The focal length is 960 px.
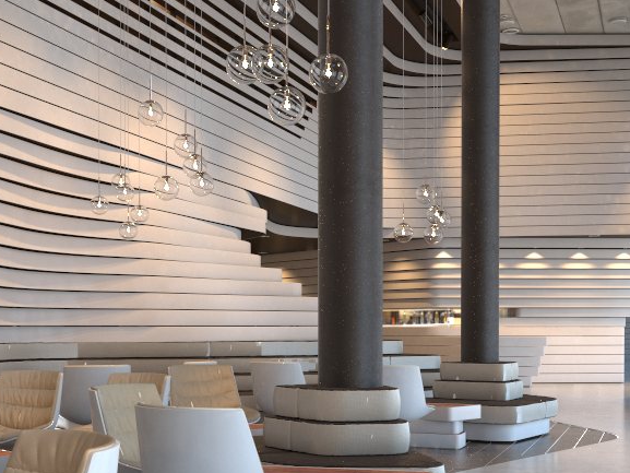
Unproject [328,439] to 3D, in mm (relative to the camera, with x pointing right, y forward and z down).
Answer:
(73, 5122, 1094)

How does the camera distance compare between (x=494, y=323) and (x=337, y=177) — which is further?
(x=494, y=323)

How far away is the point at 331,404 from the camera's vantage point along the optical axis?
17.0 feet

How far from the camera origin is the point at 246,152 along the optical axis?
42.1 ft

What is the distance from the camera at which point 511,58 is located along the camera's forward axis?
691 inches

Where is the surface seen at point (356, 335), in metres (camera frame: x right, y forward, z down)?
(0.23, 5.42, 0.56)

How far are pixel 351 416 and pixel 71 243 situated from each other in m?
5.24

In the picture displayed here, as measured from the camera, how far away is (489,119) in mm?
9770

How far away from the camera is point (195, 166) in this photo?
21.6 feet

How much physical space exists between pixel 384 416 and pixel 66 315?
5490 millimetres

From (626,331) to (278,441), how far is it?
2984cm

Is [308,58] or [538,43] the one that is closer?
[308,58]

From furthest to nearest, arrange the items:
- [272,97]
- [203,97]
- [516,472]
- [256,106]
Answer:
1. [256,106]
2. [203,97]
3. [516,472]
4. [272,97]

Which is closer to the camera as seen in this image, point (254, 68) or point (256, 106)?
point (254, 68)

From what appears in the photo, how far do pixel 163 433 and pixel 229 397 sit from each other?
13.7 feet

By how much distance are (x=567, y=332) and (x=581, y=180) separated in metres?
3.06

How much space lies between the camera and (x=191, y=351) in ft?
34.0

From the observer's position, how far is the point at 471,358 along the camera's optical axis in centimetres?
957

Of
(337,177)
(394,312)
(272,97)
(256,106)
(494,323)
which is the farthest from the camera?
(394,312)

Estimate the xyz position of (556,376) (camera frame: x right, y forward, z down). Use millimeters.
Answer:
(4638, 18552, 2691)

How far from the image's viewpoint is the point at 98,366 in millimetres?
7486

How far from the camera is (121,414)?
486 centimetres

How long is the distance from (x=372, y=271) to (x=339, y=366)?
1.88 feet
